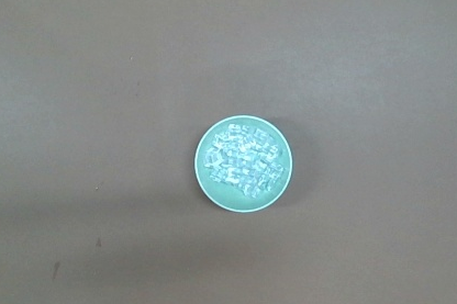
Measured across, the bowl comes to 5.4 inches.
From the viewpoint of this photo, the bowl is 23.7 inches away.
